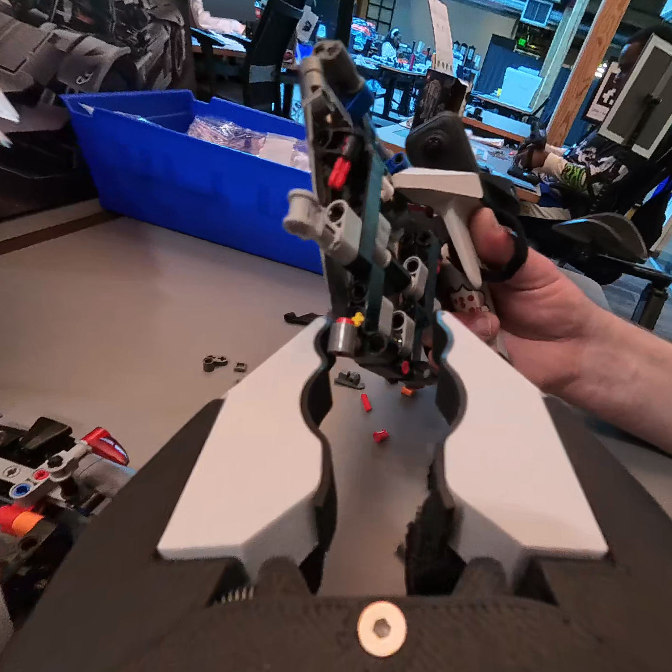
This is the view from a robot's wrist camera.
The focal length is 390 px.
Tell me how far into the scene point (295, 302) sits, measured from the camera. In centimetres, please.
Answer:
About 38.3 centimetres
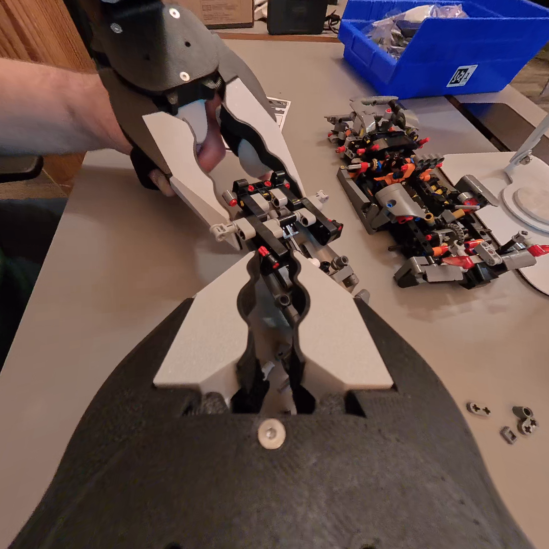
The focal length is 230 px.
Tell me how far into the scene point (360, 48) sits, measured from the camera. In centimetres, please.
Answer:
About 41.3 centimetres
